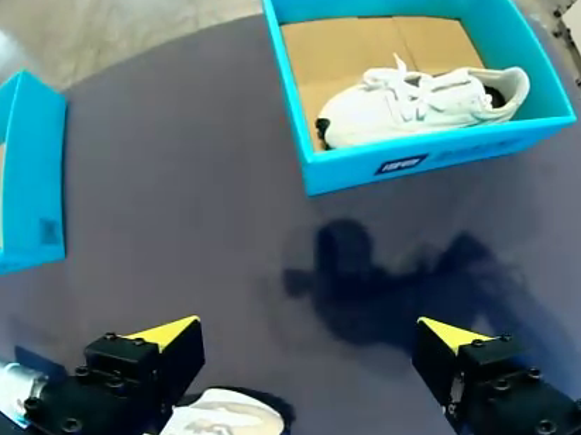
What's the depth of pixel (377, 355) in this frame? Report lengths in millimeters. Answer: 350 millimeters.
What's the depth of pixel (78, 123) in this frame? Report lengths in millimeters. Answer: 419 millimeters.
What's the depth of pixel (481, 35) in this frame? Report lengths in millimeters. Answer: 366 millimeters.
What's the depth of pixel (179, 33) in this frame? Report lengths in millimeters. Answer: 1314 millimeters.
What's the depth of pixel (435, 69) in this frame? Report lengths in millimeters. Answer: 392 millimeters.
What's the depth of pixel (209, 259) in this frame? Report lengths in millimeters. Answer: 378 millimeters.
